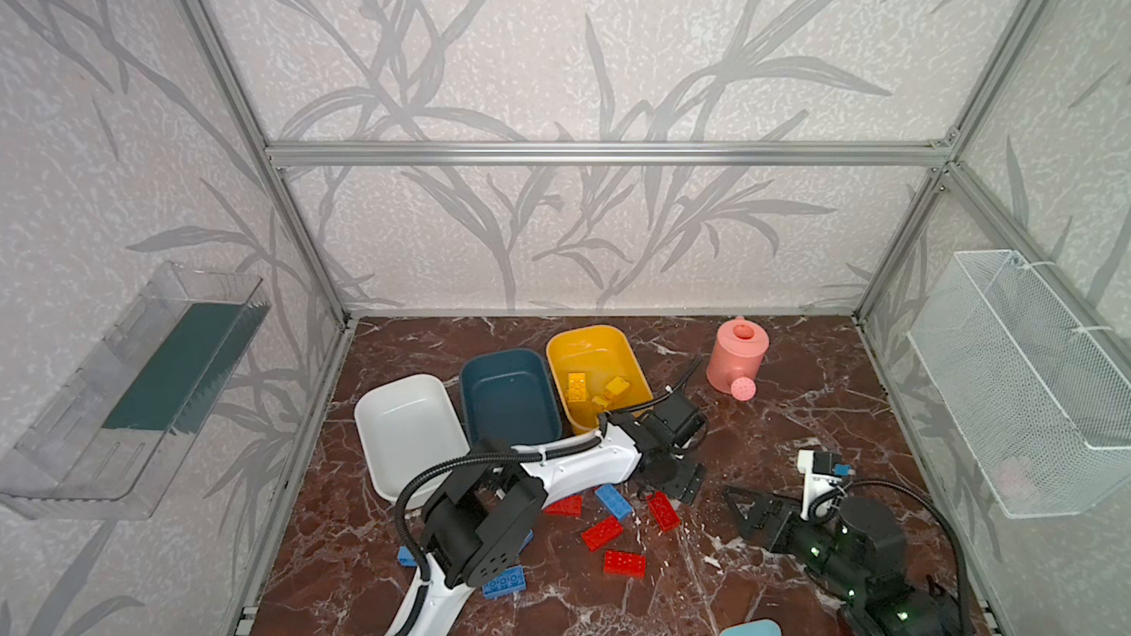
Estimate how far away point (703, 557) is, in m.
0.885
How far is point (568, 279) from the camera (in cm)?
120.6
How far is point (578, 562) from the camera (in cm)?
88.7
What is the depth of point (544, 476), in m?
0.560
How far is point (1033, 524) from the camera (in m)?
0.819
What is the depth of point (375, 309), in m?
1.266
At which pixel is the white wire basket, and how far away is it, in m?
(1043, 436), 0.778 m
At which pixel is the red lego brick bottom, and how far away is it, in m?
(627, 564), 0.859 m
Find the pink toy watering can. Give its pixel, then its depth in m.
(740, 342), 1.022 m
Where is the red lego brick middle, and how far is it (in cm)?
(610, 529), 89.6 cm
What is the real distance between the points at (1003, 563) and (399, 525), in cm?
93.5
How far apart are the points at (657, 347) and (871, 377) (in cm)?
44.0
